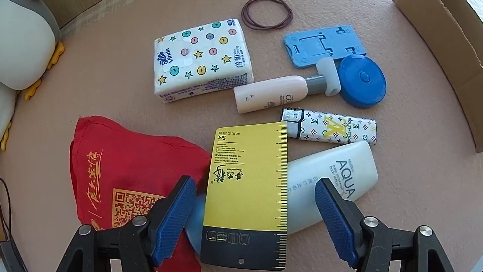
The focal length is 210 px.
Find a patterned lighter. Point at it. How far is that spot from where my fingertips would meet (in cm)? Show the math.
Where the fingertips would meet: at (255, 177), depth ≈ 13.1 cm
Patterned lighter: at (331, 128), depth ≈ 14.8 cm
Forward = object depth - fingertip depth = 14.8 - 13.1 = 1.7 cm
Right of the fingertips ≈ 5.8 cm
Down from the fingertips ≈ -3.1 cm
Distance = √(forward² + right² + down²) = √(1.7² + 5.8² + (-3.1)²) = 6.8 cm
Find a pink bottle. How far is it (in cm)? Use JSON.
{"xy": [275, 95], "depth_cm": 14.7}
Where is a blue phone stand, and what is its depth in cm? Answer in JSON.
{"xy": [325, 45], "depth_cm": 17.3}
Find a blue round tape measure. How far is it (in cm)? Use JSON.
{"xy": [363, 81], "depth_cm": 15.7}
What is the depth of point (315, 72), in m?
0.17
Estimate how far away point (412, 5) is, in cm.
17.6
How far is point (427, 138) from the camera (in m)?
0.16
